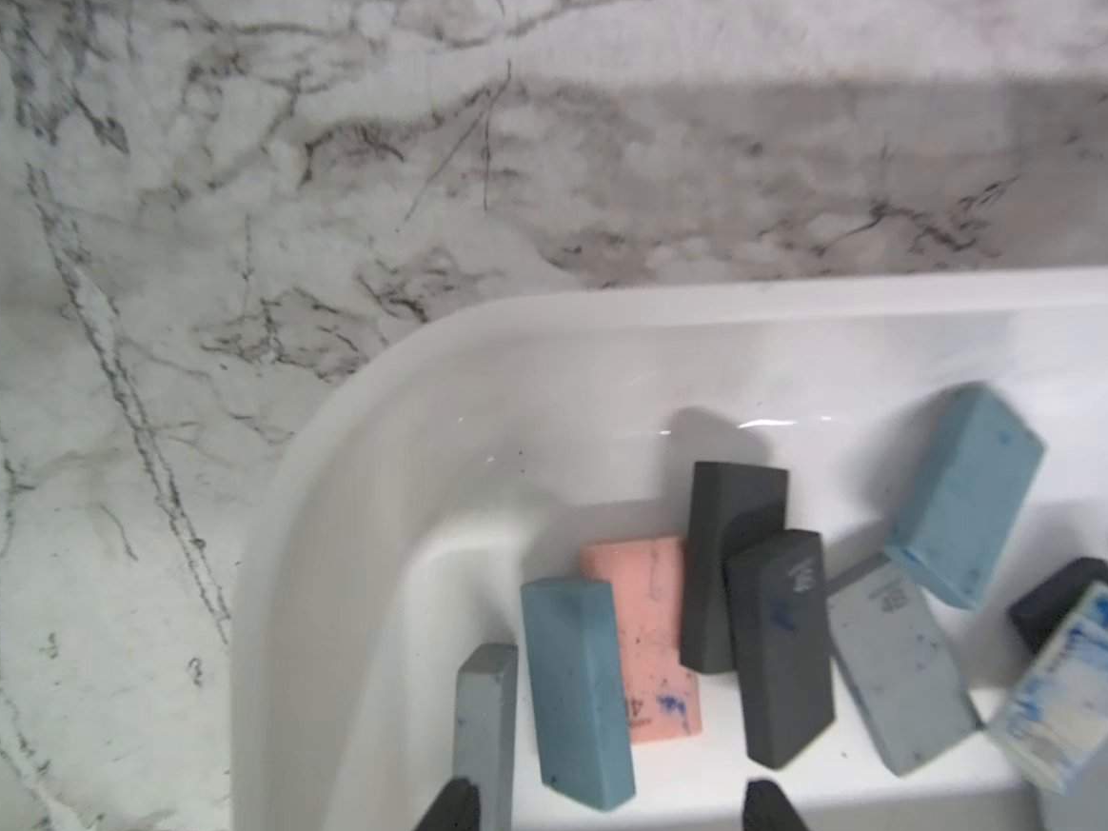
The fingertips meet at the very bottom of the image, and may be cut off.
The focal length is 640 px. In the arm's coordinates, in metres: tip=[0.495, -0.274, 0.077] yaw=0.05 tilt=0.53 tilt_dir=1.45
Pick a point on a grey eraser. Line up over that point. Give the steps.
Grey eraser: at (485, 729)
Where the gripper would land: (583, 720)
Offset right in the picture ≈ -0.021 m
Offset up in the picture ≈ -0.004 m
Picture right, in the arm's axes = (cos(yaw), sin(yaw)) = (cos(0.05), sin(0.05)) = (0.999, 0.050)
Picture up, in the arm's axes = (-sin(yaw), cos(yaw)) = (-0.050, 0.999)
Move = offset right × picture right + offset up × picture up = -0.021 × (0.999, 0.050) + (-0.004) × (-0.050, 0.999) = (-0.021, -0.005) m
Goal = tip + move = (0.495, -0.274) + (-0.021, -0.005) = (0.474, -0.279) m
Length of the move = √((-0.021)² + (-0.005)²) = 0.022 m
Lined up before the move (within 0.02 m)? 0.022 ≥ 0.02, so no
